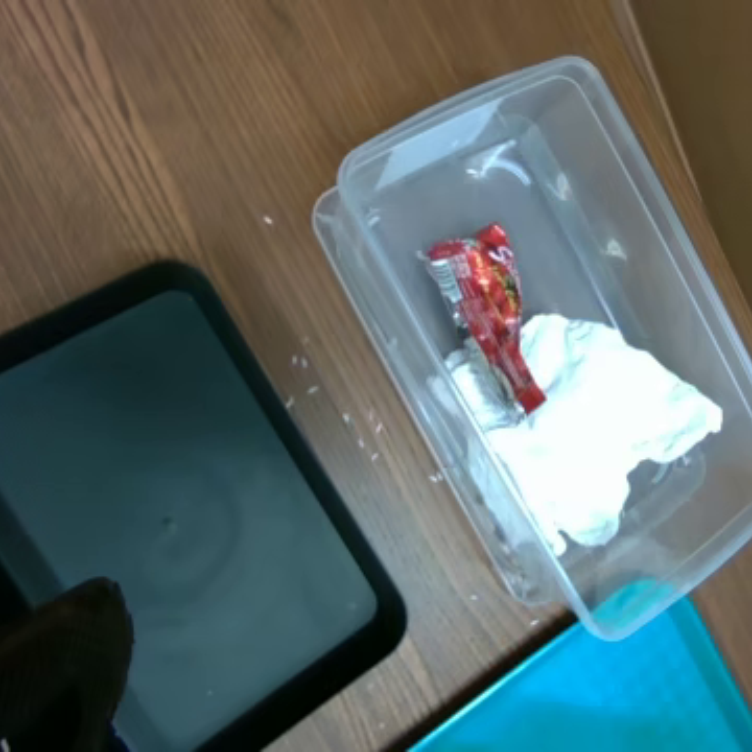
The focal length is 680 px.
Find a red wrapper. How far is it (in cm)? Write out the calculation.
Location: (471, 264)
Edges: (463, 238), (521, 406)
Size in the image = sqrt((521 - 463)**2 + (406 - 238)**2) = 178 px
True size ~ 12.3 cm
Distance from the camera = focal length * true size / size in the image = 680 * 12.3 / 178 = 47.0 cm
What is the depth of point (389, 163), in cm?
40.6
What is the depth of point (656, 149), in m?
0.56
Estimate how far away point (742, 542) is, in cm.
42.5
